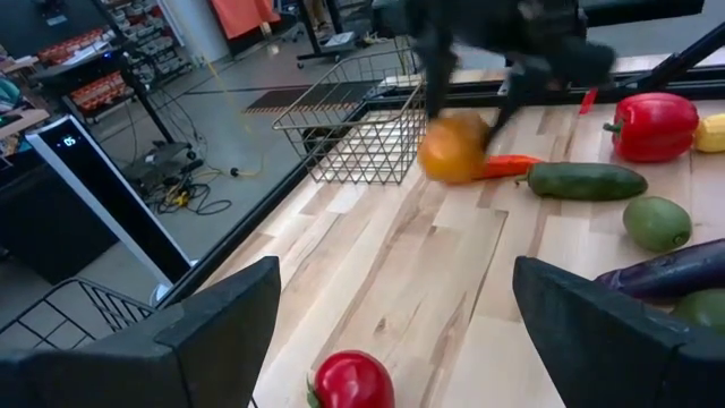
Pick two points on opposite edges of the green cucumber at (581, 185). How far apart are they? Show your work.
Actual size ≈ 4.4 cm
Endpoints: (581, 199), (582, 163)
Apparent size = √((582 - 581)² + (199 - 163)²) = 36 px
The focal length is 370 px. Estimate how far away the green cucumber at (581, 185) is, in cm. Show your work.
Depth = focal length · actual size / apparent size = 370 · 4.4 / 36 = 45.2 cm
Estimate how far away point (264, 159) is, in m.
2.77
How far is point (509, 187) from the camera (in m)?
0.49
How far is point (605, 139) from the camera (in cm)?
51.0
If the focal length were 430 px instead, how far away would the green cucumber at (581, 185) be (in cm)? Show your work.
Depth = focal length · actual size / apparent size = 430 · 4.4 / 36 = 52.6 cm
